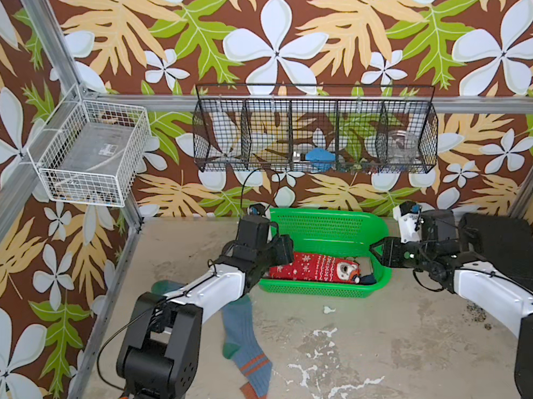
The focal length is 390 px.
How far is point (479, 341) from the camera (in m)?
0.974
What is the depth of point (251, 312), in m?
1.019
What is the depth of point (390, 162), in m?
1.002
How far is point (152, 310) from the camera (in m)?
0.538
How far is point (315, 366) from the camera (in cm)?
92.8
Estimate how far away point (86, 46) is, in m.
0.861
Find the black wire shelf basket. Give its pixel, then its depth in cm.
(246, 127), 98.8 cm
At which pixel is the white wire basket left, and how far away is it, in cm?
(88, 153), 86.2 cm
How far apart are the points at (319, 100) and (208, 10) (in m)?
0.294
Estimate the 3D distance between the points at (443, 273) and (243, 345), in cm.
49.8
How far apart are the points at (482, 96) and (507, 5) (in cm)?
19.7
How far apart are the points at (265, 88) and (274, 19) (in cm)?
15.3
